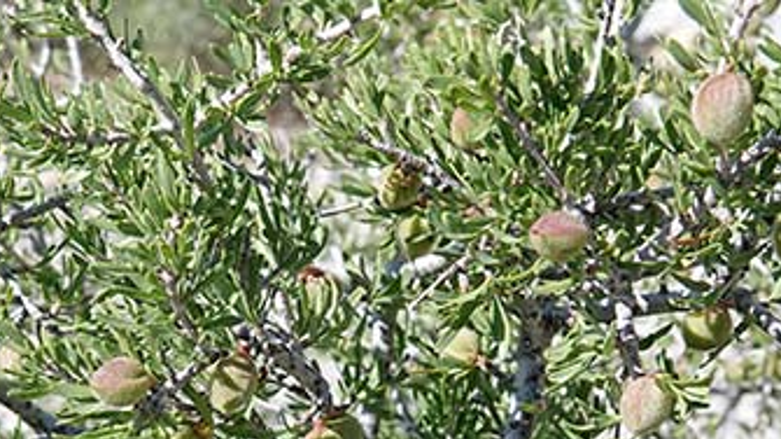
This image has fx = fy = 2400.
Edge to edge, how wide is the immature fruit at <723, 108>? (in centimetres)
1.1 centimetres.
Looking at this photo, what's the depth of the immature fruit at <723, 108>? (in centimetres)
44.7 centimetres.
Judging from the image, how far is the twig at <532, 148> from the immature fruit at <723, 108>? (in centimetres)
3.8 centimetres.
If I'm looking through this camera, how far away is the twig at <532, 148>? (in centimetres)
46.4 centimetres.
